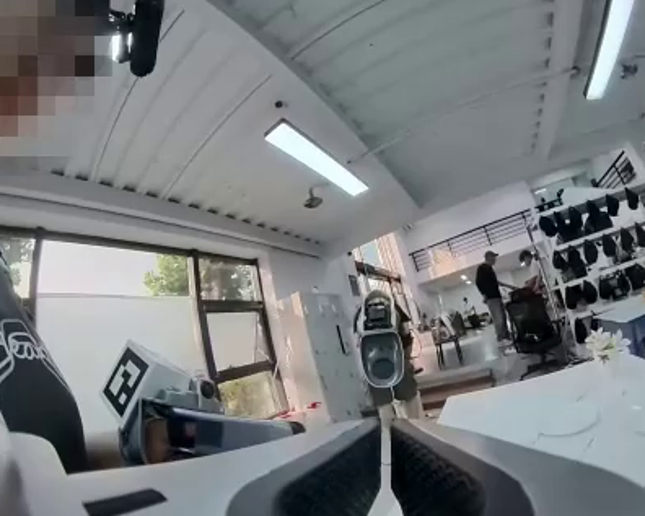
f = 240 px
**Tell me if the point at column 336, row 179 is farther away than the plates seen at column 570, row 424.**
Yes.

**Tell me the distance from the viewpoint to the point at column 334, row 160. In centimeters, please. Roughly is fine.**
Roughly 211 centimeters.

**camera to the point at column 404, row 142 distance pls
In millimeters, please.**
Roughly 2459 millimeters.

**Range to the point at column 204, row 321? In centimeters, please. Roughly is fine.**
Roughly 280 centimeters.

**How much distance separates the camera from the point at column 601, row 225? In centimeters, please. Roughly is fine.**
Roughly 163 centimeters.

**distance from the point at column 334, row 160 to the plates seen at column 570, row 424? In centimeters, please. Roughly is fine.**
Roughly 222 centimeters.

